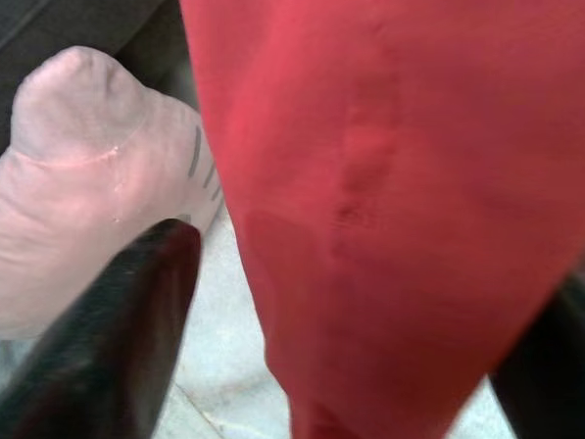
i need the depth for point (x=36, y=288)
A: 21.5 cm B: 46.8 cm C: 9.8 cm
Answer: B
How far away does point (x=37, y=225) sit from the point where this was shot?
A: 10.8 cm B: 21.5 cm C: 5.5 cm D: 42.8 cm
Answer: D
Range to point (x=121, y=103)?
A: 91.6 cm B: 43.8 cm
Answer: B
